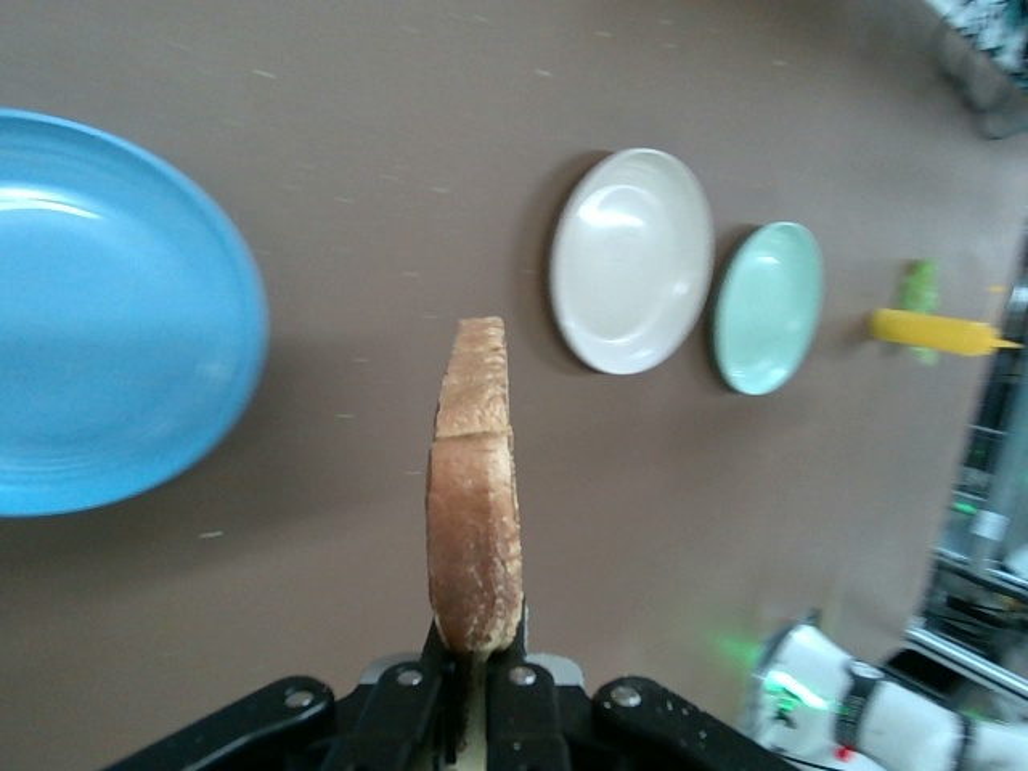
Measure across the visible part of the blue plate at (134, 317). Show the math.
Actual span ≈ 18.6 cm
Opposite edges: (133, 145), (133, 493)
Apparent span = 493 - 145 = 348 px
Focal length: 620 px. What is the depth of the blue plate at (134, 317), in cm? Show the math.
Depth = focal length * actual span / apparent span = 620 * 18.6 / 348 = 33.1 cm
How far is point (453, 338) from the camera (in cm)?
48.0
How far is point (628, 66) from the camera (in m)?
0.52
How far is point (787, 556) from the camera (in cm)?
95.6
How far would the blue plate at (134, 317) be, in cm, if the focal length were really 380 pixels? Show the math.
Depth = focal length * actual span / apparent span = 380 * 18.6 / 348 = 20.3 cm
